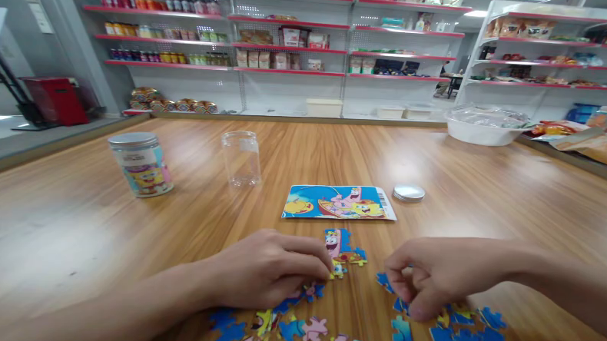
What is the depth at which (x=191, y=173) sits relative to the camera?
0.498 m

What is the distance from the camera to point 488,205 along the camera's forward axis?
37.5 centimetres

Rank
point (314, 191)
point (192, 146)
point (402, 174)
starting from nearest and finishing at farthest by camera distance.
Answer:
1. point (314, 191)
2. point (402, 174)
3. point (192, 146)

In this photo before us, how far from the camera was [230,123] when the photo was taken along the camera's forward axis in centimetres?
81.8

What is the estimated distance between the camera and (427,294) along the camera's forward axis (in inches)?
8.46

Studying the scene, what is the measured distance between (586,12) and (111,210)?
12.543ft

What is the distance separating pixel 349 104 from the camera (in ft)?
9.073

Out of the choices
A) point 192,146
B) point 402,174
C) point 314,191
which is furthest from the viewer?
point 192,146

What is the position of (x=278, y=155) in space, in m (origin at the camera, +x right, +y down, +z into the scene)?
(-0.056, -0.049, 0.575)

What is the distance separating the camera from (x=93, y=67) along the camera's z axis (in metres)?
2.561

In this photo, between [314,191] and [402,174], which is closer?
[314,191]

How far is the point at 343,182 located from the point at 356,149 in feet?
0.627

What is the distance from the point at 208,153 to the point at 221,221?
0.296 m

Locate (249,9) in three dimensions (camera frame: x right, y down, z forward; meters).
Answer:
(-0.520, -2.054, 2.162)

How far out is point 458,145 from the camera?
644mm

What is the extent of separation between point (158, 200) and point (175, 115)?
641 millimetres

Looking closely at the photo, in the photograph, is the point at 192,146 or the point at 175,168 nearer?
the point at 175,168

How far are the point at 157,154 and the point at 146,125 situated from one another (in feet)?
1.620

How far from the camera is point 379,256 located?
0.296 m

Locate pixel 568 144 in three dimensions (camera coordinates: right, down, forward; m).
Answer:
(0.721, -0.089, 0.547)

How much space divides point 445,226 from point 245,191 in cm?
32.3

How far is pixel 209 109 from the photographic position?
293.8 cm
